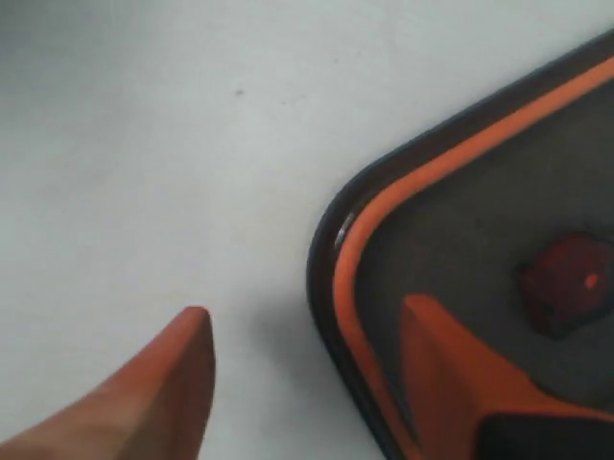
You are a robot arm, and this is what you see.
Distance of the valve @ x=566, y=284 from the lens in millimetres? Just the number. 174
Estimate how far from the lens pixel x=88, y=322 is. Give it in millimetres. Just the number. 140
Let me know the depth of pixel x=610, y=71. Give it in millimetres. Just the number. 157
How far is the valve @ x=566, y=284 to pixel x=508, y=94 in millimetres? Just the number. 74
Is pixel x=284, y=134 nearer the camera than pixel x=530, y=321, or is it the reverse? pixel x=284, y=134
